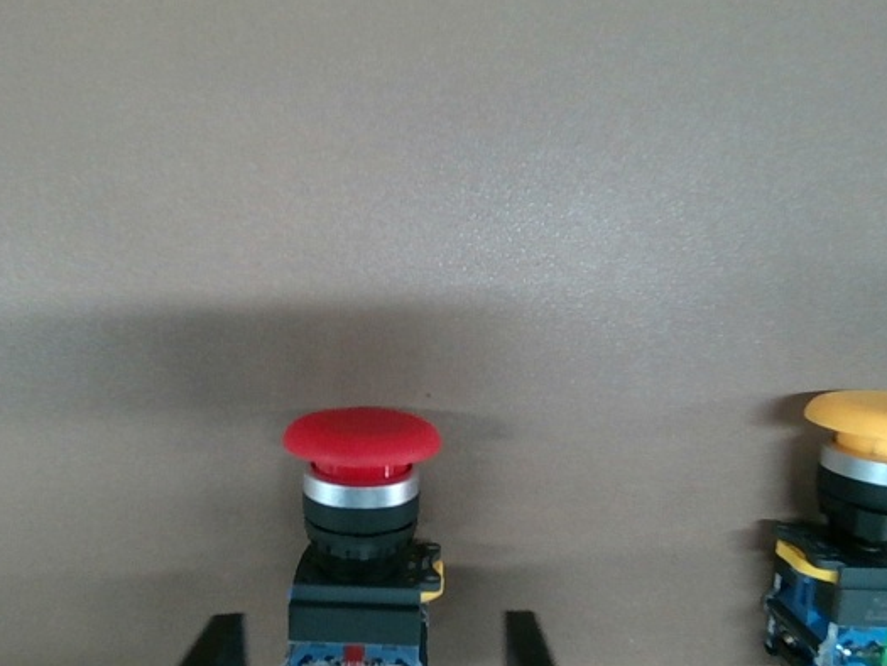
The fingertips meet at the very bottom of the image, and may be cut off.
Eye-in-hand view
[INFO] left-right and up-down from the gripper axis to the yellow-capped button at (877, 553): Right: 0.120 m, up: 0.025 m.
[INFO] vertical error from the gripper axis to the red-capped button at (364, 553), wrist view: Up: 0.025 m.
